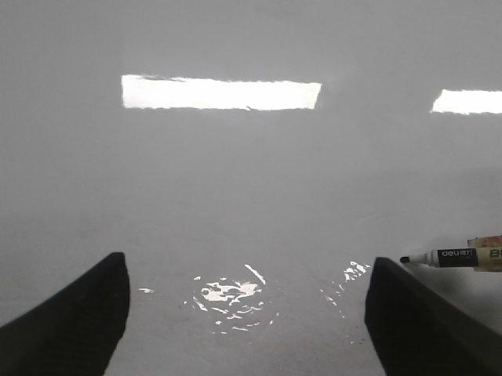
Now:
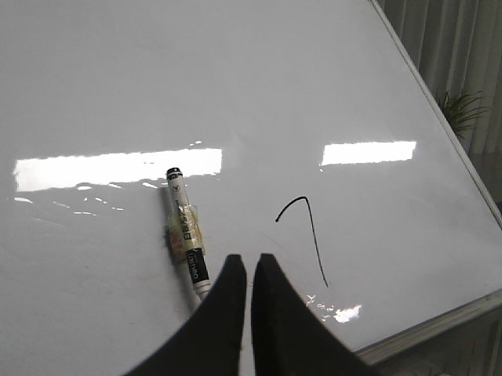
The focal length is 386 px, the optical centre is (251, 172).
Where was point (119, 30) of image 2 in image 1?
out of view
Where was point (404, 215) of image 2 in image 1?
out of view
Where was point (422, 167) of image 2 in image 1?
out of view
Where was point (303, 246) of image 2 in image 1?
hidden
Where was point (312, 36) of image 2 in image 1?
out of view
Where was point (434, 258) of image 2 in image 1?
out of view
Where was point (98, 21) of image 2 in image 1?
out of view
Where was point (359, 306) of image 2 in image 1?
out of view
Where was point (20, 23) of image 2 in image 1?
out of view
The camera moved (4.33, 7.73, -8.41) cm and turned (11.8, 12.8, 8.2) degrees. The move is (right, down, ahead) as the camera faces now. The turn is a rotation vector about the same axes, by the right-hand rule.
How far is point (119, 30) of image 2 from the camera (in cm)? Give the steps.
Match in image 1: out of view, so can't triangulate
Depth by eye ≈ 43.2 cm
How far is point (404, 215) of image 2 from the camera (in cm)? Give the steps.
Match in image 1: out of view, so can't triangulate
Depth by eye ≈ 51.0 cm
